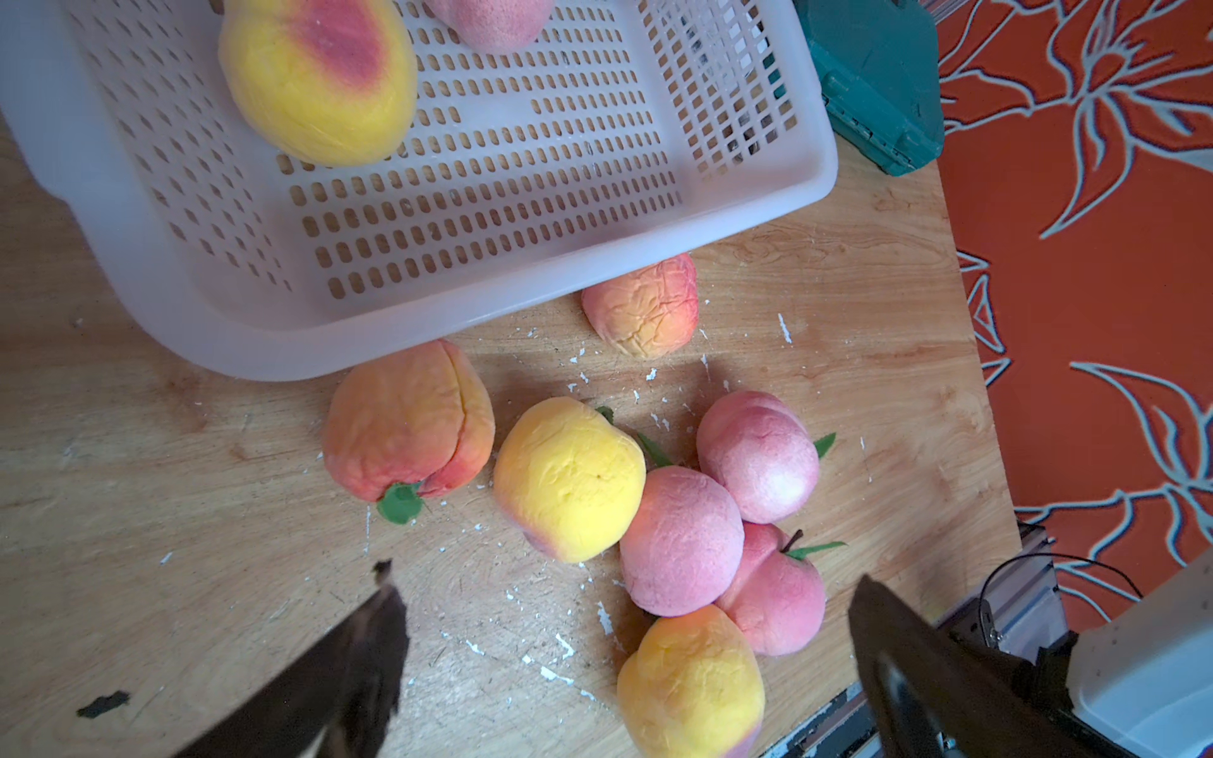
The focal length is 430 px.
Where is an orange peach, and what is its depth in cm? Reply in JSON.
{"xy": [642, 309], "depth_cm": 24.5}
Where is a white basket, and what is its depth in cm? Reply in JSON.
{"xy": [591, 153], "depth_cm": 30.9}
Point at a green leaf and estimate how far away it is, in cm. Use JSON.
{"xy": [402, 503], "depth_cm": 19.0}
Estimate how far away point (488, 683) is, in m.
0.23
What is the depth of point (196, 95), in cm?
17.3
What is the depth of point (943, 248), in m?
0.56
